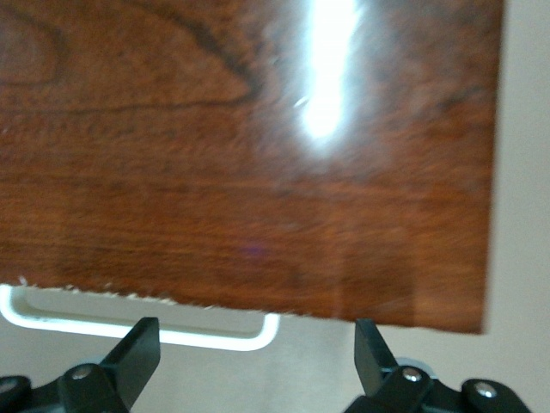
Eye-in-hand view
Is the white handle near x=15, y=310 leftward or rightward of the gripper?
A) left
B) right
A

How far forward is the white handle near x=15, y=310, measured from the fingertips along where the gripper points?
A) 1.4 cm
B) 0.7 cm
C) 4.7 cm
D) 2.5 cm
C

